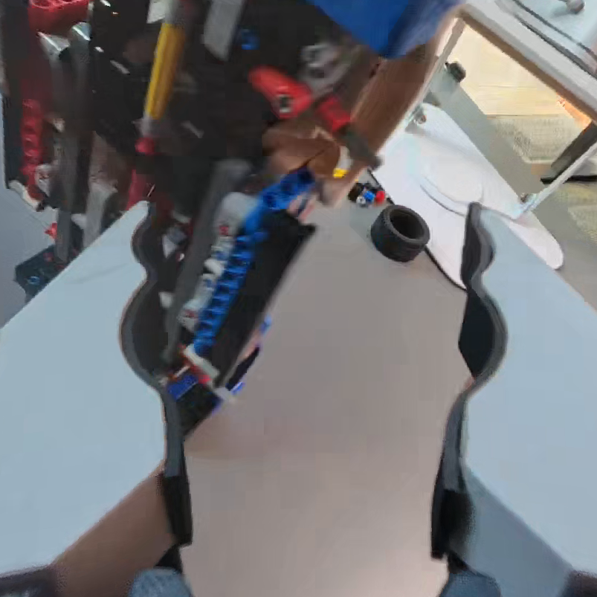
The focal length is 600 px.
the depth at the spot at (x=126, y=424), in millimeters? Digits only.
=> 79
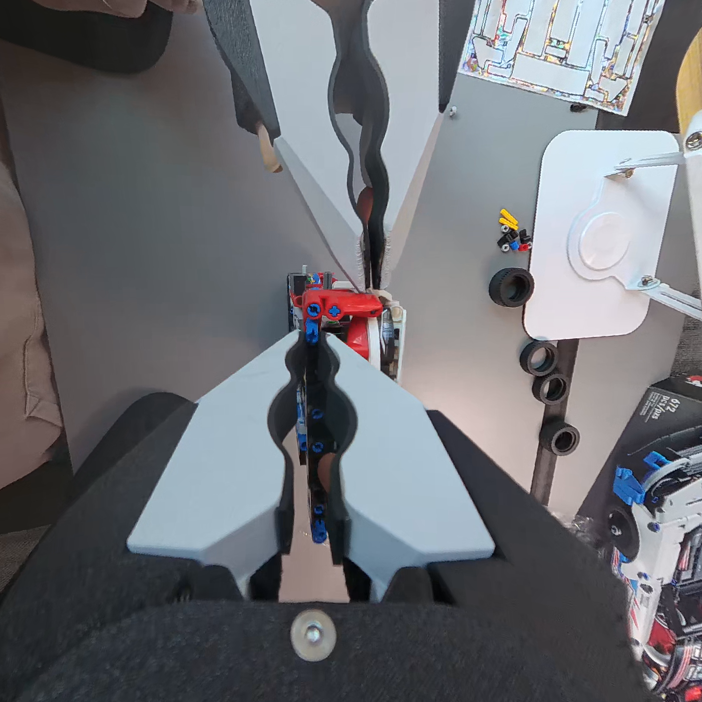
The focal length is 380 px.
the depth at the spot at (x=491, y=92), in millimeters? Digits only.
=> 414
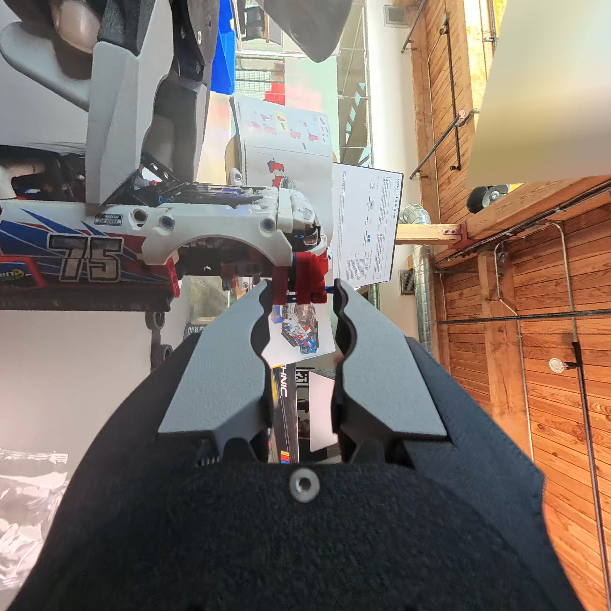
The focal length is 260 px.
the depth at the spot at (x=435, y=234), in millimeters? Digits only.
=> 2849
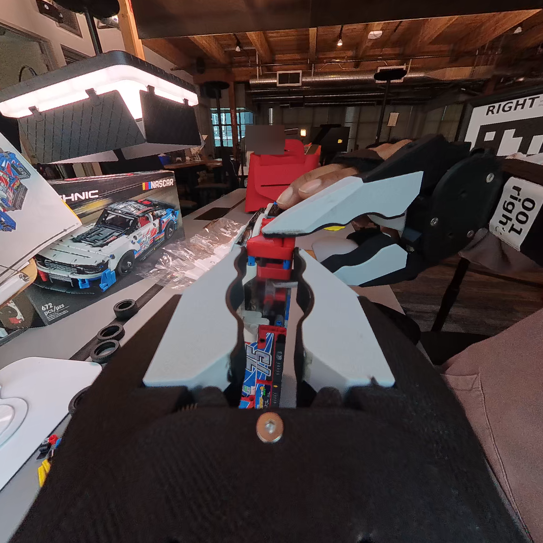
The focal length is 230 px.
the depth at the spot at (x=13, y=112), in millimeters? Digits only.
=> 378
